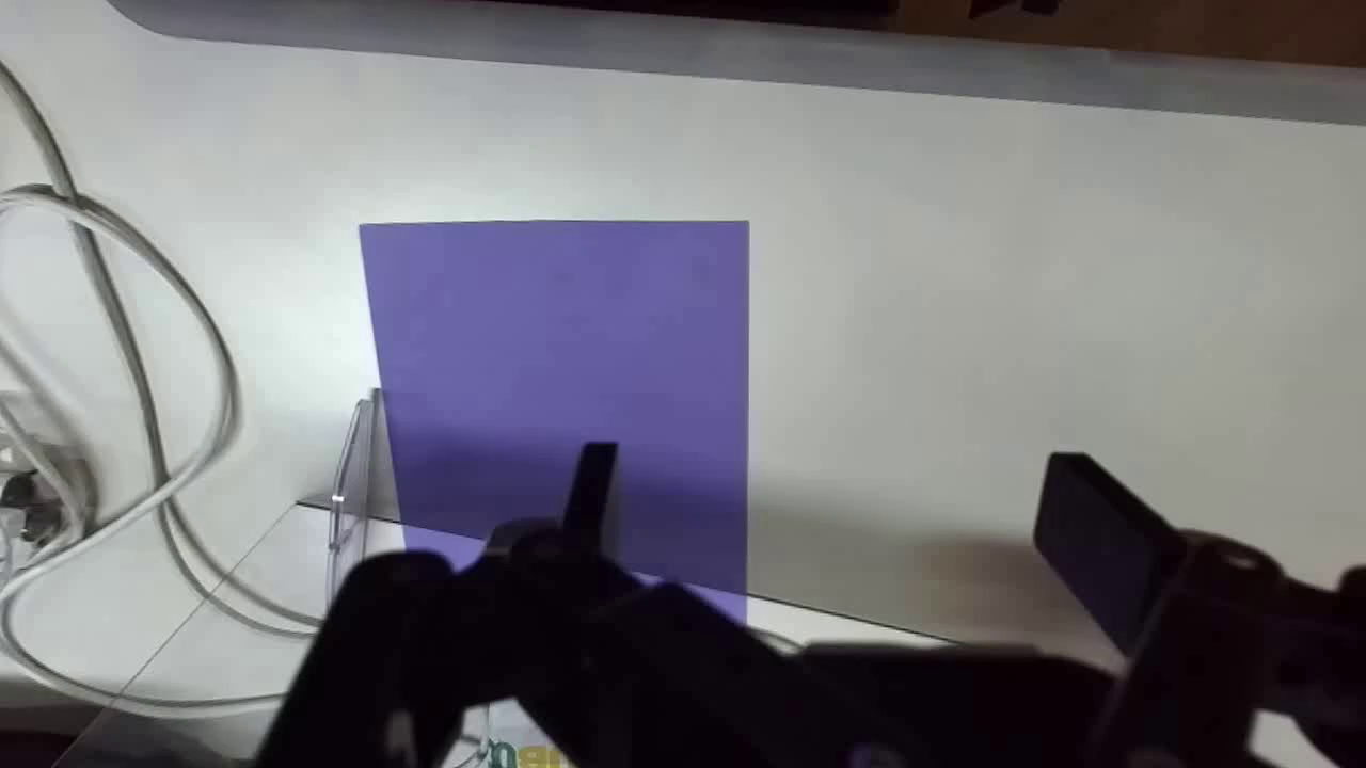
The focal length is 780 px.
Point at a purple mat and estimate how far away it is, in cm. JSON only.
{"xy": [565, 320], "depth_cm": 53.7}
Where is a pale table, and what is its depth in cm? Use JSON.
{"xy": [1068, 266], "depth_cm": 52.8}
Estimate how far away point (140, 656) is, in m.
0.617
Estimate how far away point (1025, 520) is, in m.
0.592
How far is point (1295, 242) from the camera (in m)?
0.524
